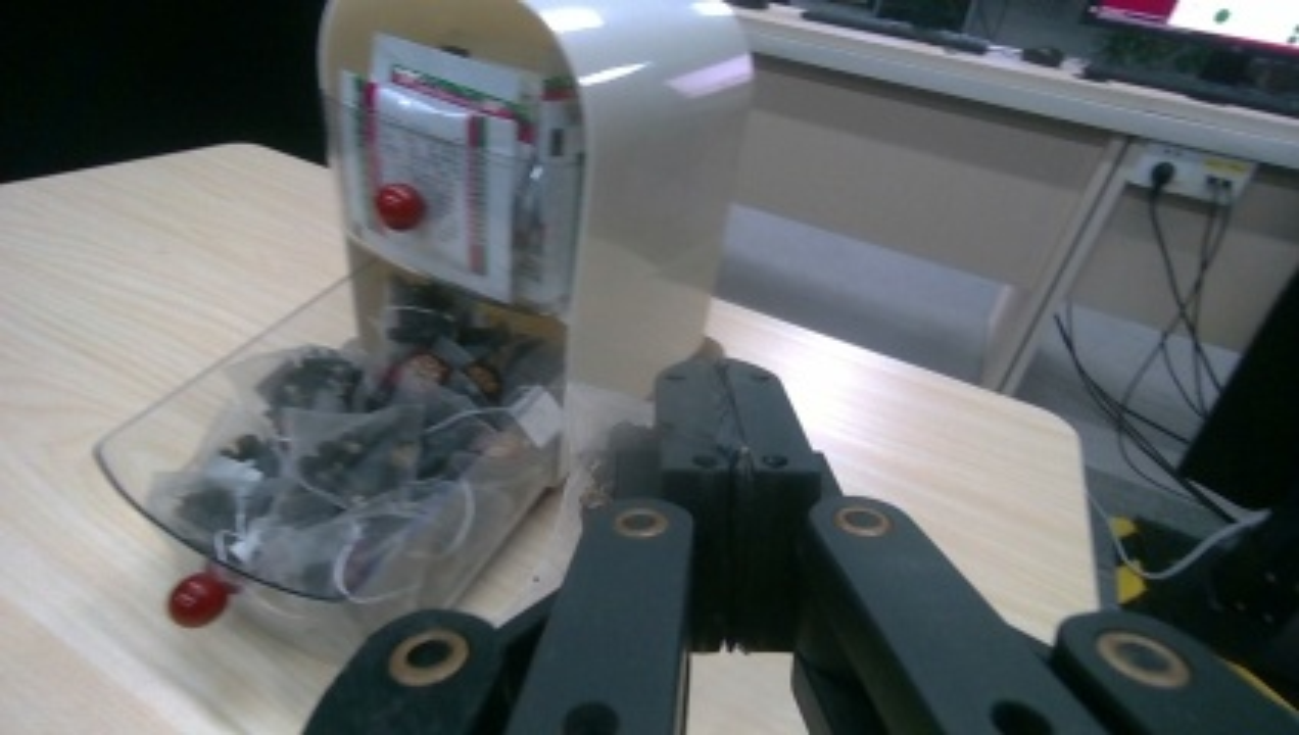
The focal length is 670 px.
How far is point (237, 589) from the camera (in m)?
0.218
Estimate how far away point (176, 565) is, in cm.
26.3
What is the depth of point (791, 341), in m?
0.477
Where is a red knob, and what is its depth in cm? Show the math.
Pixel: (197, 598)
Edges: (181, 581), (216, 615)
Size in pixels = √((216 − 181)² + (615 − 581)²) = 49 px
True size ≈ 1.6 cm
Distance from the camera = focal length × true size ÷ size in pixels = 670 × 1.6 ÷ 49 = 21.9 cm
